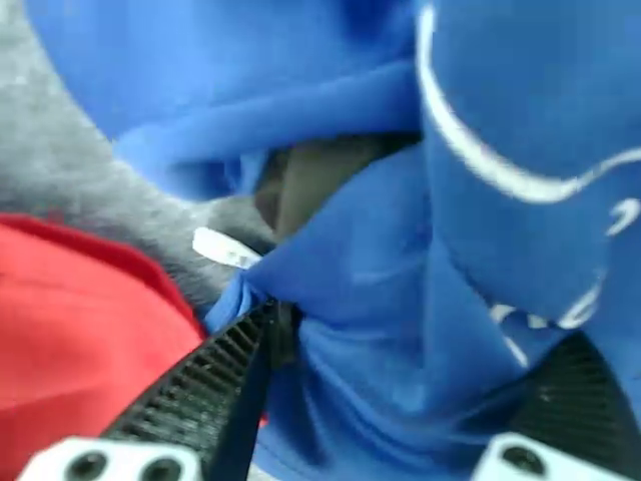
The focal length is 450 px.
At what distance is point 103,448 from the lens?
0.073 metres

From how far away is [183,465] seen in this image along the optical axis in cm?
7.1

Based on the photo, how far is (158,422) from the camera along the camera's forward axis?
8.3cm

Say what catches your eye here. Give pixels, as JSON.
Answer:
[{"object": "folds", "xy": [300, 185]}, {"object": "blue shirt", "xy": [381, 301]}]

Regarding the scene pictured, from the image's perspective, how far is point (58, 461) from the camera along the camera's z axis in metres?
0.070
